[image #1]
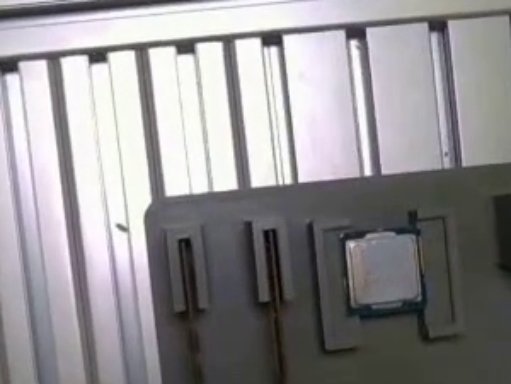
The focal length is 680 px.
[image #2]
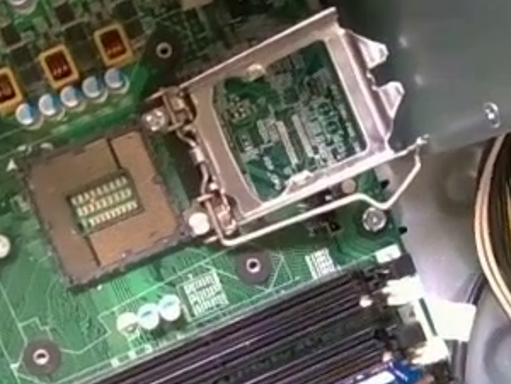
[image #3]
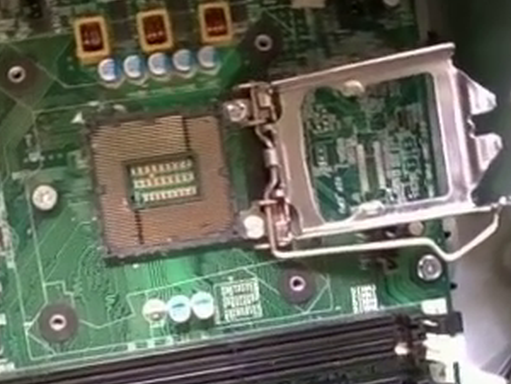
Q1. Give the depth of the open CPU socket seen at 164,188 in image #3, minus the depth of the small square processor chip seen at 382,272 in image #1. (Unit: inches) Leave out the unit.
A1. -3.5

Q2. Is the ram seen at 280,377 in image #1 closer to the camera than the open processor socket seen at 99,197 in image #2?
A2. no

